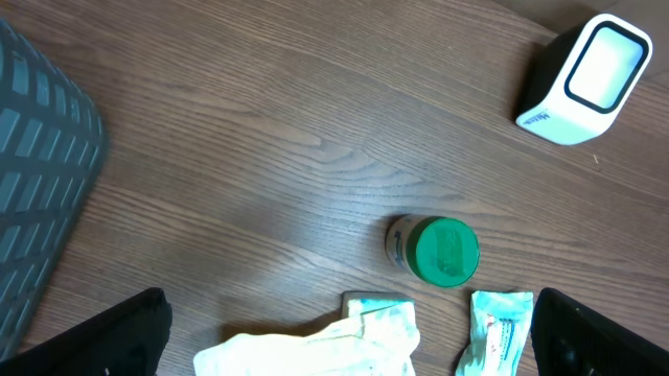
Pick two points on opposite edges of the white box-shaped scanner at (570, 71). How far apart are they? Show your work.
Actual size ≈ 10.8 cm
Edges: (540, 54), (623, 103)
Size in pixels = sqrt((623 - 540)^2 + (103 - 54)^2) = 96 px
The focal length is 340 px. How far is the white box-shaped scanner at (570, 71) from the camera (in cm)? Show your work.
Distance = focal length * actual size / size in pixels = 340 * 10.8 / 96 = 38.3 cm
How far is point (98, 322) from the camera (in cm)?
7.2
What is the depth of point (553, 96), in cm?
37.1
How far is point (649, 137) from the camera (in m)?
0.468
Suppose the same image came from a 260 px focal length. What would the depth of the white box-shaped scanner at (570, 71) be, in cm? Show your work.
Distance = focal length * actual size / size in pixels = 260 * 10.8 / 96 = 29.2 cm
